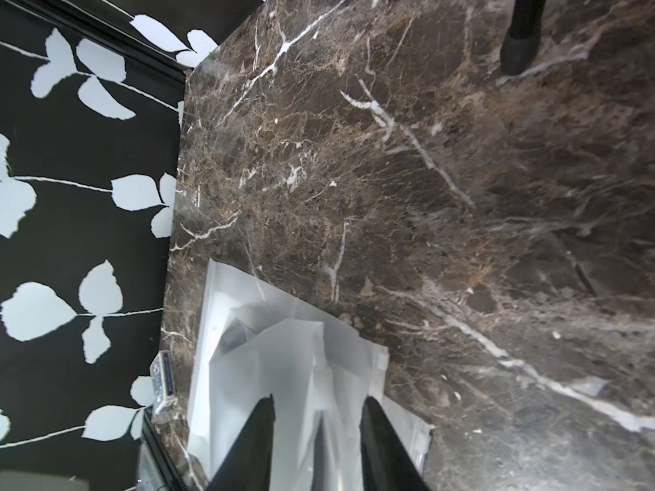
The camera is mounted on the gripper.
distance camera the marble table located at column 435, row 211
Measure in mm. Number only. 202
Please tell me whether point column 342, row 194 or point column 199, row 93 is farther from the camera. point column 199, row 93
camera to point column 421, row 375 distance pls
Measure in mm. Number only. 197
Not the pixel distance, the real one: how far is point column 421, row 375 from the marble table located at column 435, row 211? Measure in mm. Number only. 109
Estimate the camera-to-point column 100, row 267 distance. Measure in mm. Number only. 525
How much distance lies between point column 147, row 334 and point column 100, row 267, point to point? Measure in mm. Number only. 167
